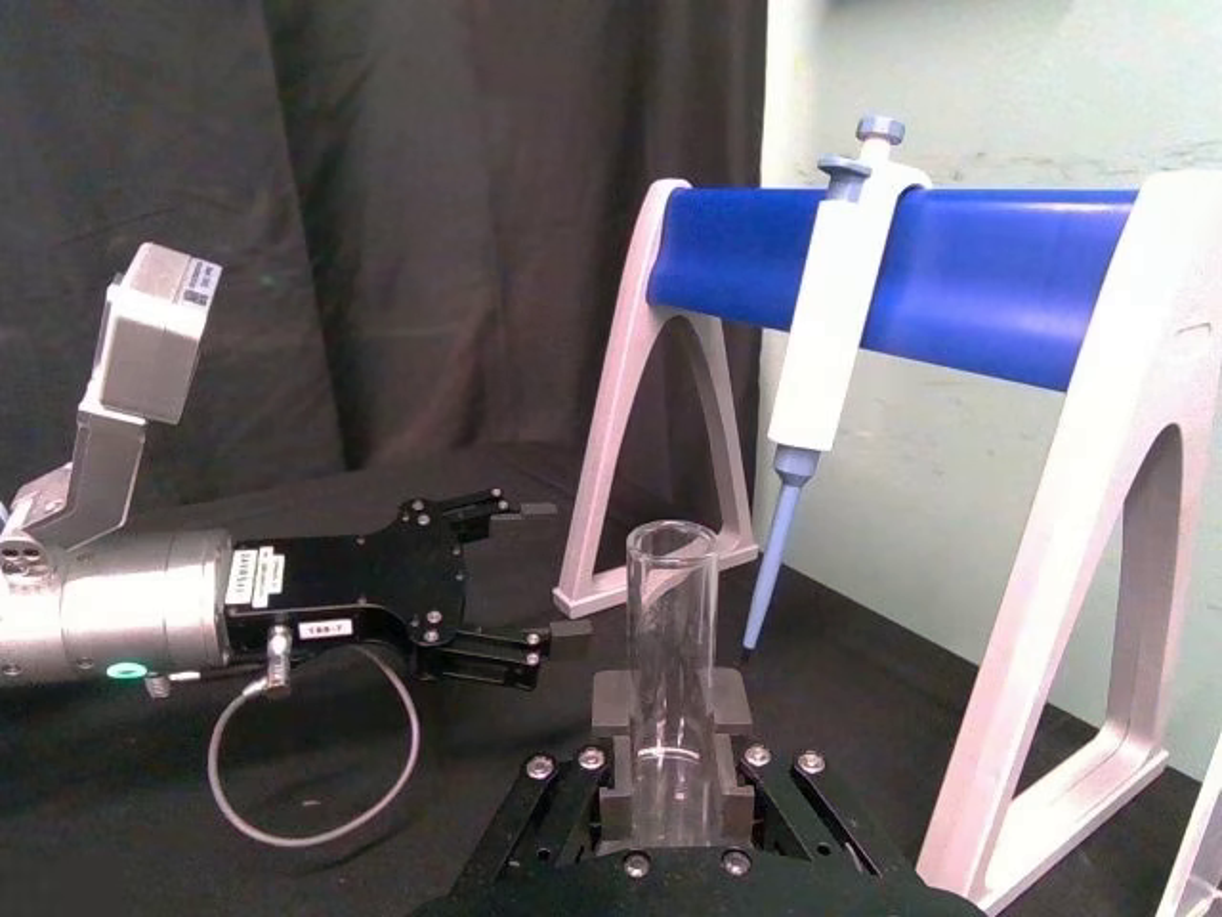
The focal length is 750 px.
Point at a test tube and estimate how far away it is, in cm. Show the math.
Position in the image: (669, 568)
Edge pixels: (633, 683), (711, 682)
Size in pixels = sqrt((711 - 633)^2 + (683 - 682)^2) = 78 px
Actual size ≈ 1.5 cm
Depth = focal length * actual size / size in pixels = 750 * 1.5 / 78 = 14.4 cm
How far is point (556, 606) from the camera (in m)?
0.521
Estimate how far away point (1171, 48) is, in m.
0.541
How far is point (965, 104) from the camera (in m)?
0.669
